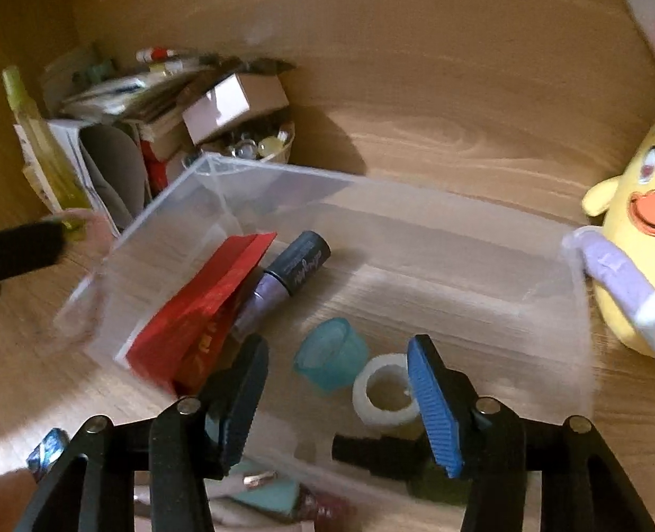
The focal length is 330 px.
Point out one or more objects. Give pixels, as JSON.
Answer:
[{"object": "clear bin", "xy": [288, 187]}]

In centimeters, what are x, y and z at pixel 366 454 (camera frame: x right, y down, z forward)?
(1.8, 8.8, 13.4)

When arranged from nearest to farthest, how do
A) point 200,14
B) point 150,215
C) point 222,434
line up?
1. point 222,434
2. point 150,215
3. point 200,14

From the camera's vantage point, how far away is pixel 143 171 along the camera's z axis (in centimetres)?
27.4

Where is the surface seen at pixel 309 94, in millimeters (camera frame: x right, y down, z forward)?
(-18, -164, 284)

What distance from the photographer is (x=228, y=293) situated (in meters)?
0.194

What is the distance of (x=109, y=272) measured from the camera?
6.50 inches

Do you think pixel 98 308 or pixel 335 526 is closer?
pixel 335 526

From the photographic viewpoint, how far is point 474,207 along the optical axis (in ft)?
0.568

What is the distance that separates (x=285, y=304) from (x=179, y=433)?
166 millimetres

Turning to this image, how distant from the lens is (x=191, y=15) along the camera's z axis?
247 mm

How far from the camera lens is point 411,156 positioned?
0.959ft

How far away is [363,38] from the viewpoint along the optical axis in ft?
0.739

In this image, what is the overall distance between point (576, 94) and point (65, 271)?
1.680 feet

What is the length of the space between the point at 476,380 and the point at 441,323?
0.155 feet

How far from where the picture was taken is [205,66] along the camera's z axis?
0.254 meters

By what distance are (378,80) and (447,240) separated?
0.156 m

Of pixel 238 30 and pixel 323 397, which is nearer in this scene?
pixel 323 397
